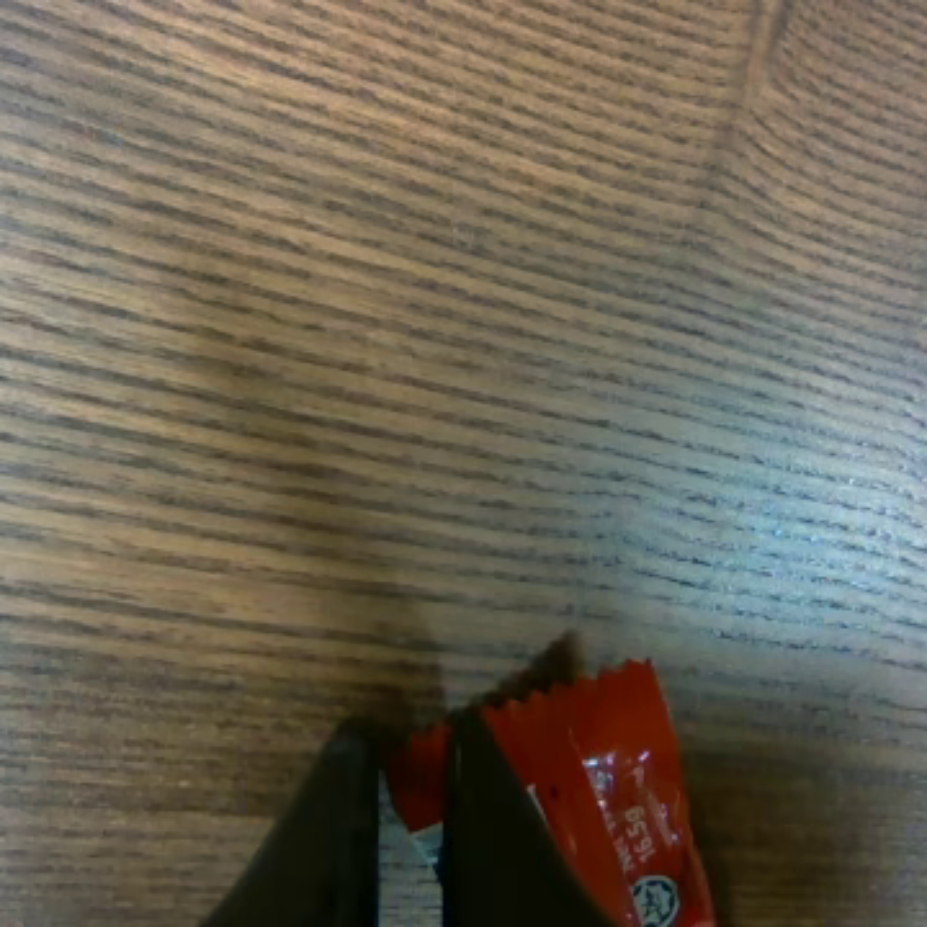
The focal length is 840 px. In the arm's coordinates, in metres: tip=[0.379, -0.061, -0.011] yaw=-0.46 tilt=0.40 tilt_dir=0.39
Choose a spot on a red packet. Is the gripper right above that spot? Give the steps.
Red packet: pixel (585, 737)
Where the gripper would land: (399, 746)
Offset right in the picture ~ 0.021 m
Offset up in the picture ~ 0.001 m
Picture right, in the arm's axes = (cos(yaw), sin(yaw)) = (cos(-0.46), sin(-0.46)) = (0.896, -0.444)
Picture up, in the arm's axes = (-sin(yaw), cos(yaw)) = (0.444, 0.896)
Move = offset right * picture right + offset up * picture up = 0.021 * (0.896, -0.444) + 0.001 * (0.444, 0.896) = (0.019, -0.008) m
New position = tip + move = (0.379, -0.061) + (0.019, -0.008) = (0.398, -0.069) m
Length of the move = sqrt(0.019**2 + (-0.008)**2) = 0.021 m
Lined up (within 0.02 m)? 0.021 >= 0.02, so no
